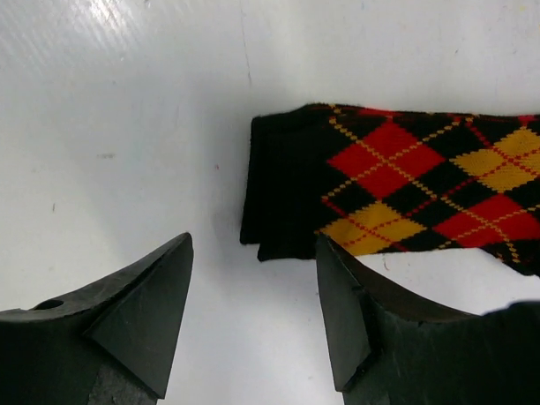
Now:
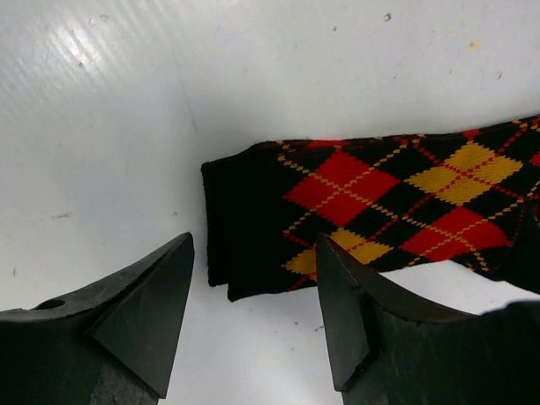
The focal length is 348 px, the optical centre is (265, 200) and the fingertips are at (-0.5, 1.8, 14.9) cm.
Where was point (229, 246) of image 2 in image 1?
[267, 205]
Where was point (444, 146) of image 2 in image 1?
[496, 128]
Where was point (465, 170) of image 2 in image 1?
[512, 157]
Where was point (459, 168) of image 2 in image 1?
[507, 153]
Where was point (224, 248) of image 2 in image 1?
[261, 207]
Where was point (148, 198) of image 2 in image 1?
[193, 148]
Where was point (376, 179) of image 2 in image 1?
[422, 155]
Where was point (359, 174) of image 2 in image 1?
[406, 147]
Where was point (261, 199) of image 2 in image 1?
[305, 161]
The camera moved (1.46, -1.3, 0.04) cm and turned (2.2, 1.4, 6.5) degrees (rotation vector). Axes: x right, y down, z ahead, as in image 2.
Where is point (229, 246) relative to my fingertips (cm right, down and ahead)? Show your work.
In image 1: (267, 205)
Lens distortion: small
Corrected for the turn = (267, 205) rotated by (-2.2, -1.4, -6.5) degrees = (260, 219)
Parallax in x = 260 - 229 = 31 px
Pixels from centre = 260 - 265 = -5 px
Depth = (focal length * move right - pixels from centre * move ahead) / parallax = (348 * 1.46 - (-5) * 0.04) / 31 = (508.08 - (-0.2)) / 31 = 508.28 / 31 = 16.4 cm
Right of the camera = (x - centre x) * depth / focal length = (229 - 265) * 16.4 / 348 = -1.7 cm
Down from the camera = (y - centre y) * depth / focal length = (246 - 200) * 16.4 / 348 = 2.2 cm
From the fingertips = (right, down, depth) - fingertips = (-1.7, 2.2, 16.4) - (-0.5, 1.8, 14.9) = (-1.2, 0.4, 1.5) cm
Between the fingers? maybe
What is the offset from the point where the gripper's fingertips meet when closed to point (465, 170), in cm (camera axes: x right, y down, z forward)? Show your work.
In image 1: (512, 157)
Lens distortion: small
Corrected for the turn = (512, 157) rotated by (-2.2, -1.4, -6.5) degrees = (493, 145)
Parallax in x = 493 - 465 = 28 px
Pixels from centre = 493 - 265 = 228 px
Depth = (focal length * move right - pixels from centre * move ahead) / parallax = (348 * 1.46 - 228 * 0.04) / 28 = (508.08 - 9.12) / 28 = 498.96 / 28 = 17.8 cm
Right of the camera = (x - centre x) * depth / focal length = (465 - 265) * 17.8 / 348 = 10.2 cm
Down from the camera = (y - centre y) * depth / focal length = (170 - 200) * 17.8 / 348 = -1.5 cm
From the fingertips = (right, down, depth) - fingertips = (10.2, -1.5, 17.8) - (-0.5, 1.8, 14.9) = (10.7, -3.3, 2.9) cm
Between the fingers? no
